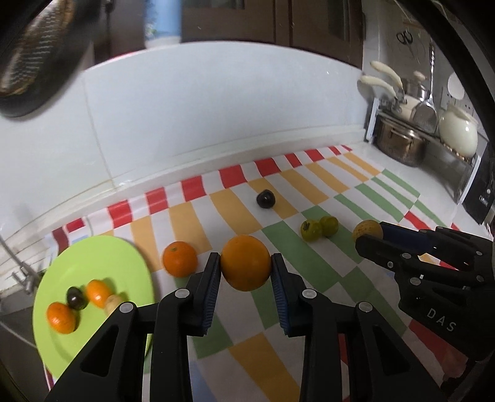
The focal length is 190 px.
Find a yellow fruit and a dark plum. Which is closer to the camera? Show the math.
Yellow fruit: at (368, 230), depth ~ 13.8 cm
Dark plum: at (266, 198), depth ~ 27.4 cm
Comparison: 13.8 < 27.4
Closer: yellow fruit
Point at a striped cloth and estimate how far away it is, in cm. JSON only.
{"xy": [312, 179], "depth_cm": 34.3}
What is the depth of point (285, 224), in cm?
25.9
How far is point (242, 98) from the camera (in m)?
0.291
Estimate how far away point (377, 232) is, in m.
0.136
